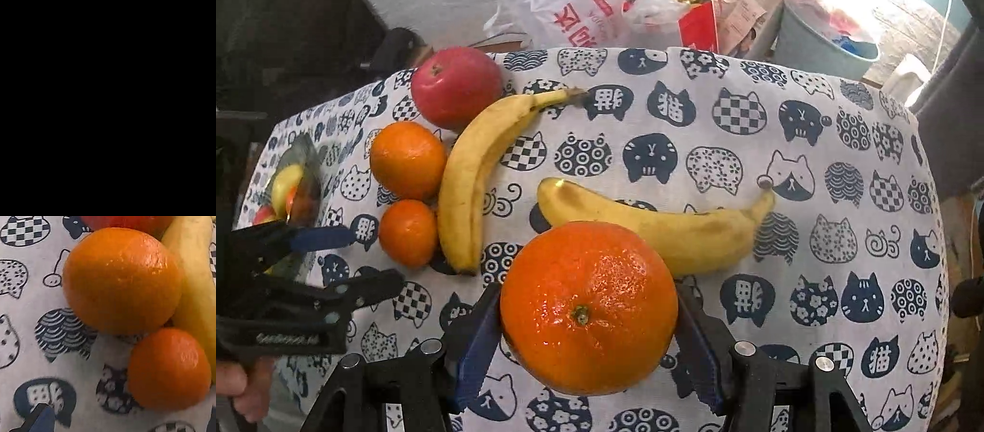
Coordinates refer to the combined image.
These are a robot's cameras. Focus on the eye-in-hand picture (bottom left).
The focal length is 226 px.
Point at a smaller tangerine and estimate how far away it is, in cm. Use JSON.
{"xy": [168, 369], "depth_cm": 10.9}
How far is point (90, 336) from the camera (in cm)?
14.4
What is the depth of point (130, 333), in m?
0.12
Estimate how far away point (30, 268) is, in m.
0.14
